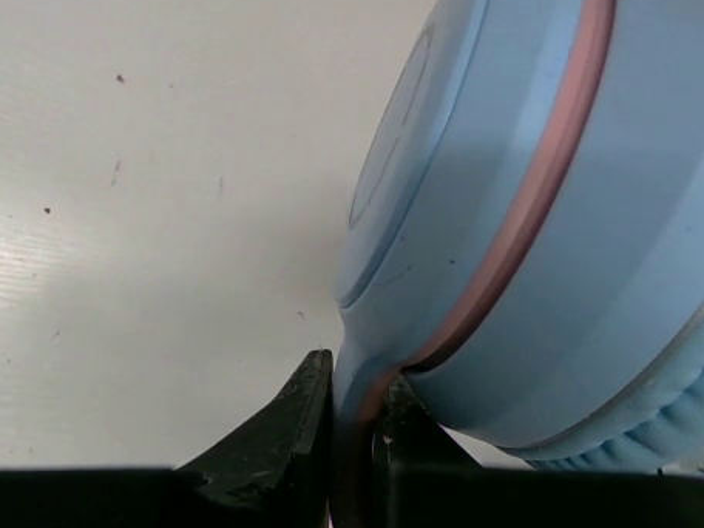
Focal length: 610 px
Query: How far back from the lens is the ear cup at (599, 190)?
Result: 0.078 metres.
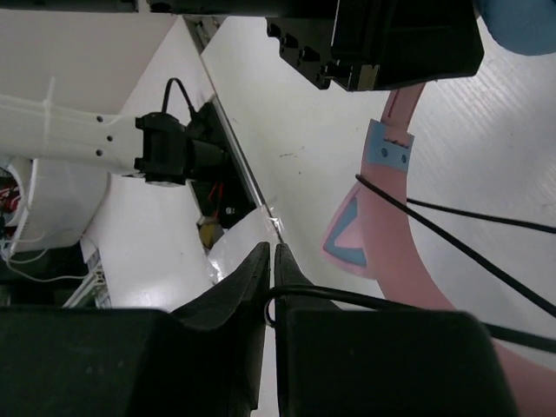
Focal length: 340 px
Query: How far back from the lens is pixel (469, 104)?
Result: 0.309 metres.
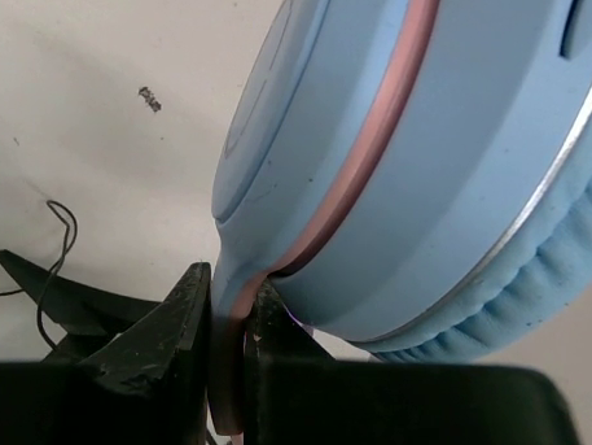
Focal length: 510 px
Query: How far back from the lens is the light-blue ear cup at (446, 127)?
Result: 0.081 metres.
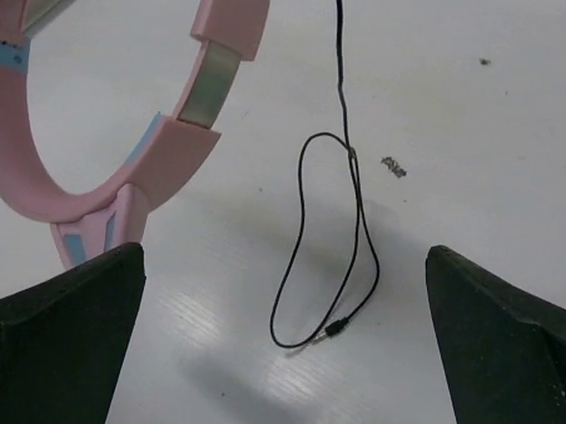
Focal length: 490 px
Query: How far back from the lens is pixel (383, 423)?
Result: 0.356 metres.
